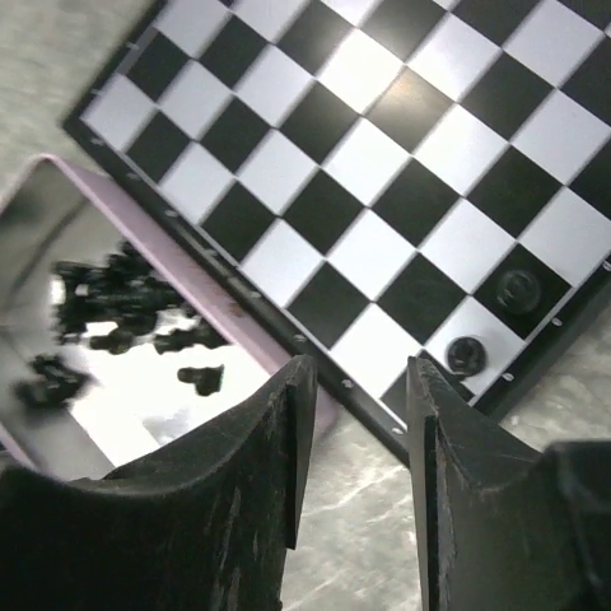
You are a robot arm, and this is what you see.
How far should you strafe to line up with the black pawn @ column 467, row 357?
4.4 cm to the right
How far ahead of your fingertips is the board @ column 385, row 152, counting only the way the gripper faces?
14.1 cm
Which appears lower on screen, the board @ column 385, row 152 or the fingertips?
the fingertips
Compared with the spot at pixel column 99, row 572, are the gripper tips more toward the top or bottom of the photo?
top
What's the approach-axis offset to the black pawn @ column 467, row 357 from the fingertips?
5.8 cm
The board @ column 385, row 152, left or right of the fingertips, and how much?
0.7 cm to the right
